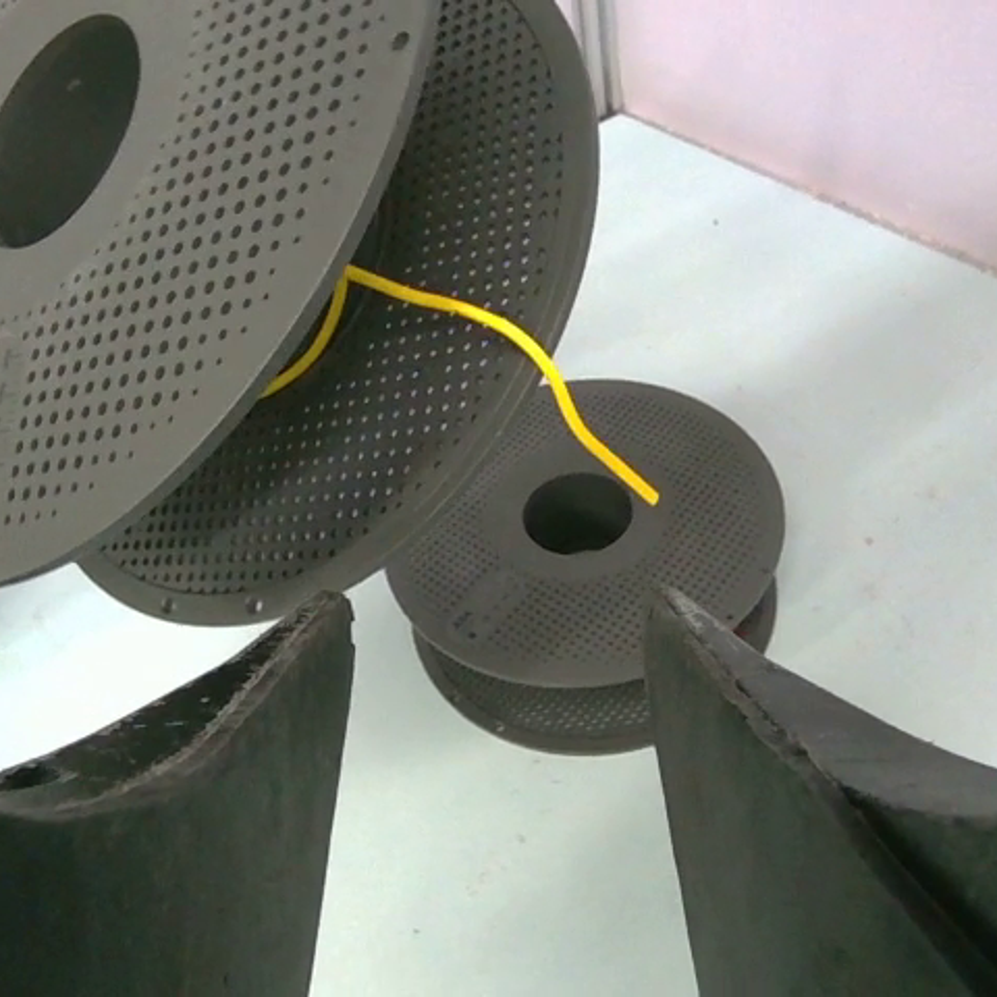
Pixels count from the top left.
### If the big spool at pixel x=133, y=165 is going to bump into the dark grey perforated spool at pixel x=341, y=462 by moving sideways, it has to move which way in the picture, left or right?
right

### To guard the big spool at pixel x=133, y=165 against a sideways collision with the dark grey perforated spool at pixel x=341, y=462, on which side of the big spool at pixel x=133, y=165 should a bumper go, right or left?
right

